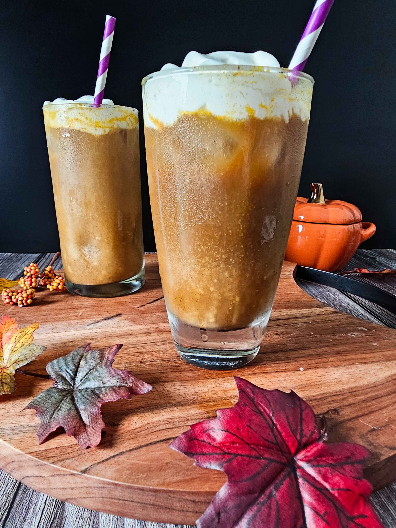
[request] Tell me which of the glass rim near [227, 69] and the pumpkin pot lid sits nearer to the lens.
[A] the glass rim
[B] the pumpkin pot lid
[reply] A
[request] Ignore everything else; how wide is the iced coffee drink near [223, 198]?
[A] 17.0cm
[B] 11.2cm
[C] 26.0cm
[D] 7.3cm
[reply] D
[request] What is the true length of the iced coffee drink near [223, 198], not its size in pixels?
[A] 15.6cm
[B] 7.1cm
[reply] A
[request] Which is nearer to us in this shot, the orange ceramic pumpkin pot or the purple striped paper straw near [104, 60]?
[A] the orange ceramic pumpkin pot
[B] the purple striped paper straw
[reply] B
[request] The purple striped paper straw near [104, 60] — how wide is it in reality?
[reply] 0.6cm
